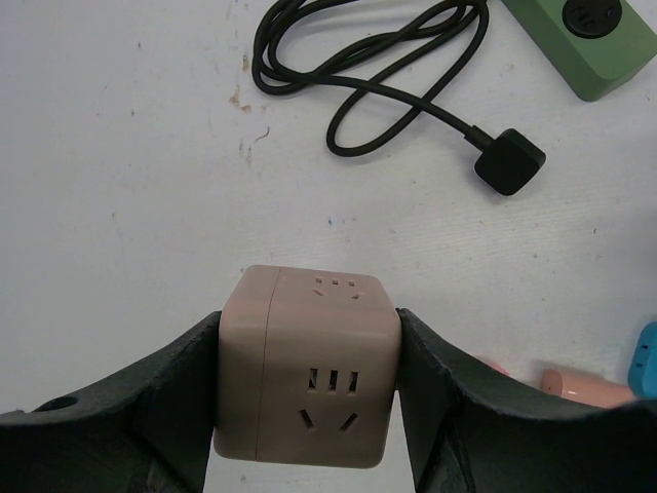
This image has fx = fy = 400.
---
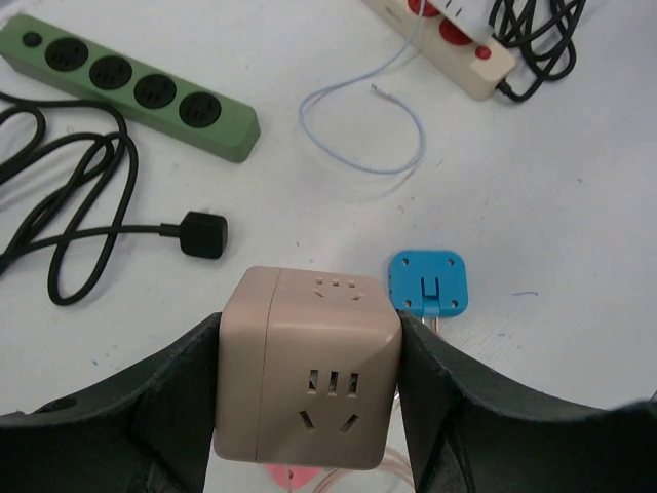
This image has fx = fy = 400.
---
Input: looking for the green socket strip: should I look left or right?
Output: left
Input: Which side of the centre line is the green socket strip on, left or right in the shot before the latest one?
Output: right
